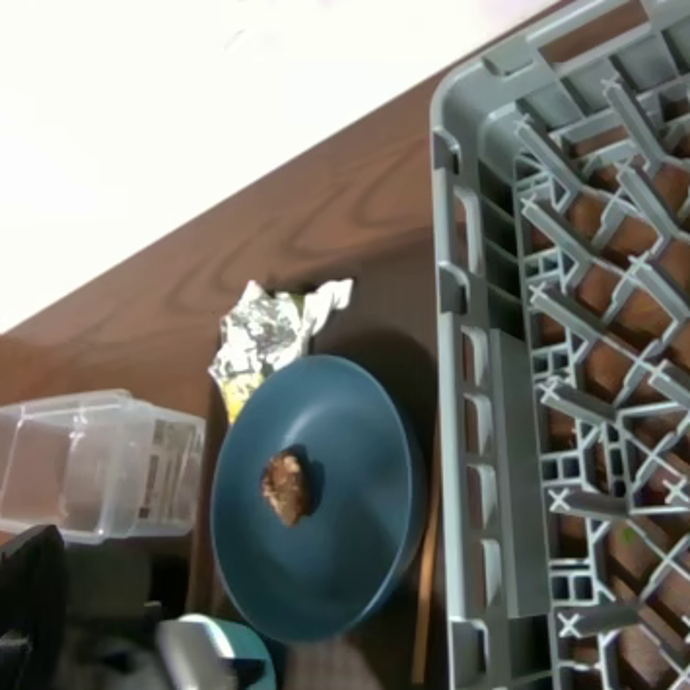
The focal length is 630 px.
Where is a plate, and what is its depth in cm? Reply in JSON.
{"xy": [350, 506], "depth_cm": 47.9}
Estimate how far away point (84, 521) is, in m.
0.72
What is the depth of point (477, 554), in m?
0.32
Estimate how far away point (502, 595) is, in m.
0.33
